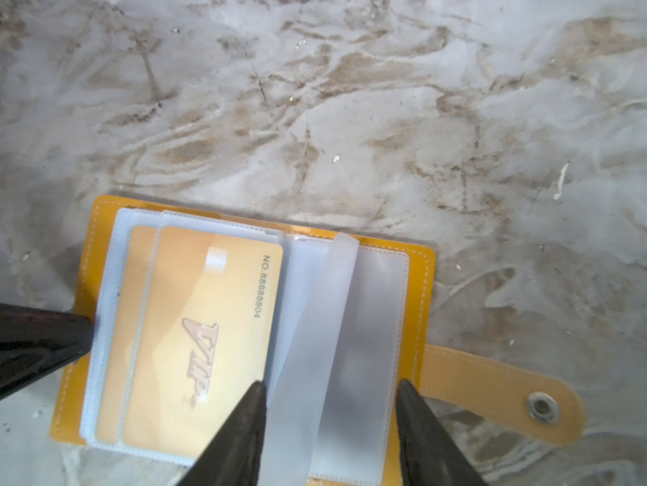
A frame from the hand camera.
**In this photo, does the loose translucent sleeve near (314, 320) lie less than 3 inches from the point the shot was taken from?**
no

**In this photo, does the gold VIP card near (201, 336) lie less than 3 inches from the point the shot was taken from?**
no

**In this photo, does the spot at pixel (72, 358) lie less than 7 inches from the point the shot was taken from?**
yes

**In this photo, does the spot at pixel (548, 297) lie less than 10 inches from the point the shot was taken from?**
yes

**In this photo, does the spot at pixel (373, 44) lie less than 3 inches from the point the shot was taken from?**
no

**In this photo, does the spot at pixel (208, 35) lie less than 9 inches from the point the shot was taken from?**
yes

